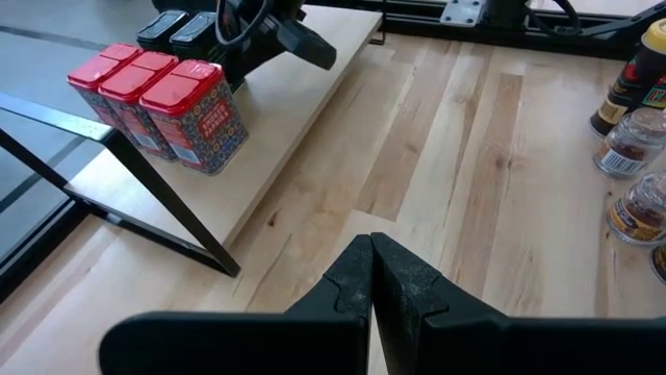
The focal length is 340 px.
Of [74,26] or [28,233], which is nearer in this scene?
[28,233]

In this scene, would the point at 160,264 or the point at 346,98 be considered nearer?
the point at 160,264

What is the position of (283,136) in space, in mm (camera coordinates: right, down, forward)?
(-53, -55, 347)

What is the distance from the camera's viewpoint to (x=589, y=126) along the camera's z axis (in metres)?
0.37

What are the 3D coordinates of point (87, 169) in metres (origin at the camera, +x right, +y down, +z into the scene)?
(-0.258, -0.022, 0.347)

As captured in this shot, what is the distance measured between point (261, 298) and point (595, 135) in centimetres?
38.4

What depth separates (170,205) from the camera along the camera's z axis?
0.677ft

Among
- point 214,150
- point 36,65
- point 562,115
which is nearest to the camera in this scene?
point 214,150

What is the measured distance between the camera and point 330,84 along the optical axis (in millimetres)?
391

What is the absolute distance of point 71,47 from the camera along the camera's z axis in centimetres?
224.8

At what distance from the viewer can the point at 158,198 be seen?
7.79 inches

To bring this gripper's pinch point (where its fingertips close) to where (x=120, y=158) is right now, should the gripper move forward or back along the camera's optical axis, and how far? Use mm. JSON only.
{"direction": "forward", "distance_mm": 61}

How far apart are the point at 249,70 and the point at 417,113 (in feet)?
0.67

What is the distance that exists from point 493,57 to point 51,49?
2891 mm

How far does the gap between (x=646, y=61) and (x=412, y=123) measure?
0.21 metres

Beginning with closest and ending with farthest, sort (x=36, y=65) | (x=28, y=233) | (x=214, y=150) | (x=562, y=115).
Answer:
1. (x=214, y=150)
2. (x=28, y=233)
3. (x=562, y=115)
4. (x=36, y=65)

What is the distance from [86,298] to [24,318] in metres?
0.06

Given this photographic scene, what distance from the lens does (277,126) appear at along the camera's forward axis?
14.02 inches

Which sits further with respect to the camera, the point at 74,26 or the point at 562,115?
the point at 74,26

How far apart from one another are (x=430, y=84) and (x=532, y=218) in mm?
218

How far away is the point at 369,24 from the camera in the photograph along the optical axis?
46.3cm

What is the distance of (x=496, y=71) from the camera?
0.44 meters

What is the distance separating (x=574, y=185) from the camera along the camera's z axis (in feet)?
1.07

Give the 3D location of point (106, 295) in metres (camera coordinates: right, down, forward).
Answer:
(-0.212, 0.097, 0.309)

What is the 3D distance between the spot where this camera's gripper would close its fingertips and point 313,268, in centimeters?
20.3

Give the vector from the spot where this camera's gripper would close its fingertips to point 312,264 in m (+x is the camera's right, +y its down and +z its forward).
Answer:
(-0.031, 0.048, 0.197)

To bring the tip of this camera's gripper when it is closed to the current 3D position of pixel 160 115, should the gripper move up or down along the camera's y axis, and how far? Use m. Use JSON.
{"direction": "up", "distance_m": 0.080}
